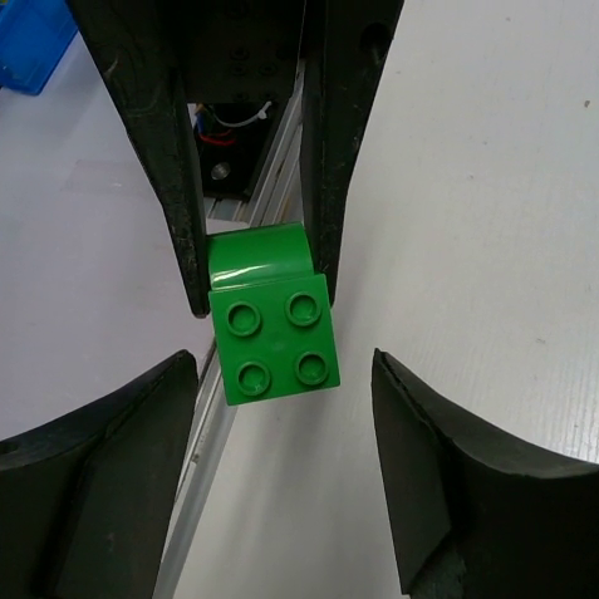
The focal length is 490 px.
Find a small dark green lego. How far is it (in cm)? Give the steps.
Position in the image: (269, 298)
Endpoints: (214, 321), (328, 302)
Span in the image = sqrt((328 - 214)^2 + (321 - 302)^2) = 116 px
Physical span: about 3.1 cm
Depth = focal length * physical span / span in the image = 490 * 3.1 / 116 = 13.1 cm
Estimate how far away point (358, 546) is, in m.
0.319
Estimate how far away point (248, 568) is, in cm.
33.7
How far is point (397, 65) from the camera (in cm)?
46.4
